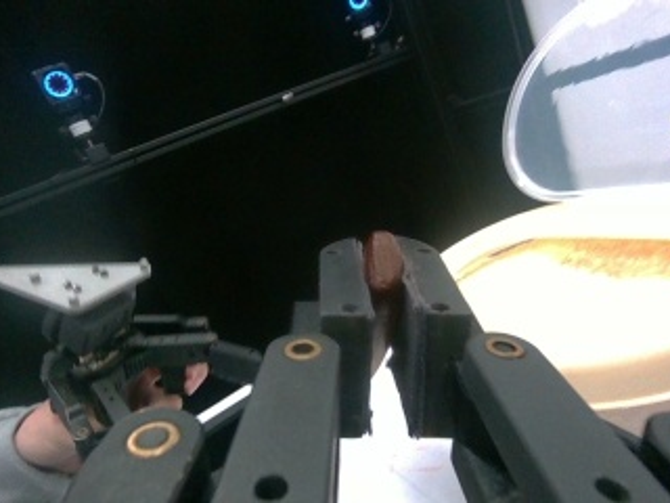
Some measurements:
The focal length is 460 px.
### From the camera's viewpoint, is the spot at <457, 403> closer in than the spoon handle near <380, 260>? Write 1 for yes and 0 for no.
1

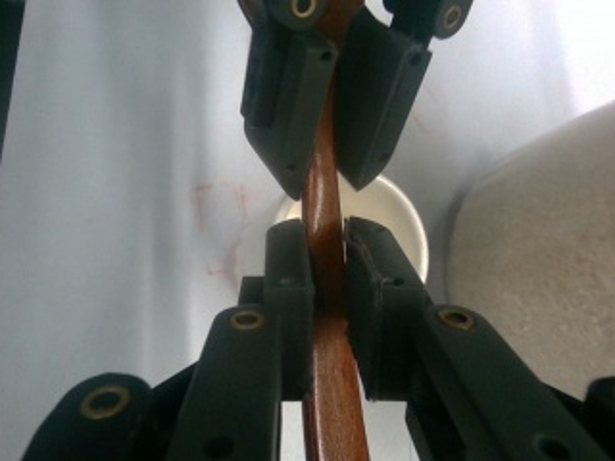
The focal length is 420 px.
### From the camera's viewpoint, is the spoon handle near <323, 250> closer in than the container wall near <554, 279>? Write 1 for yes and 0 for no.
1

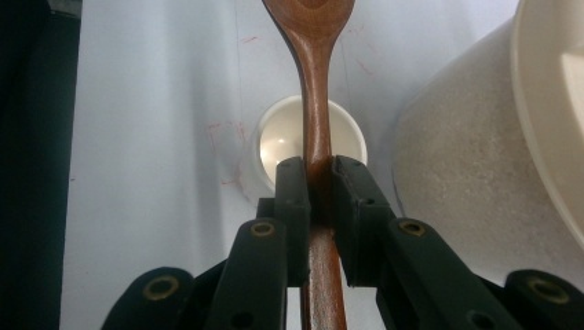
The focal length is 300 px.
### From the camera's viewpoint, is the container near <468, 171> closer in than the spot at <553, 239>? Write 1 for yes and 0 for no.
0

